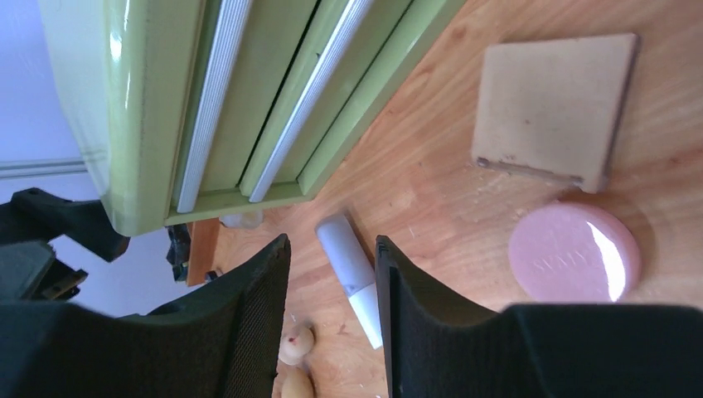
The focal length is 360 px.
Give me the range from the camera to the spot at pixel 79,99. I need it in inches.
8.8 in.

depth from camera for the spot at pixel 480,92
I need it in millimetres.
197 mm.

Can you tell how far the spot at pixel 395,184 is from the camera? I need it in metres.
0.278 m.

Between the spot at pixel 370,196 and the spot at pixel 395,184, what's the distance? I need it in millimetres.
33 mm.

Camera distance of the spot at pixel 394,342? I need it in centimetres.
8.5 cm.

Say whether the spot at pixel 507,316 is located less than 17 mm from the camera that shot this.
No.

